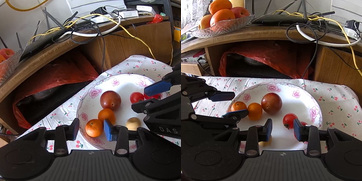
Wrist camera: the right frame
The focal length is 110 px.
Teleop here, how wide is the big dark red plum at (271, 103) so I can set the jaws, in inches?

I'd estimate 1.6 in.

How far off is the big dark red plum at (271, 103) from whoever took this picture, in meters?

Looks like 0.195 m.

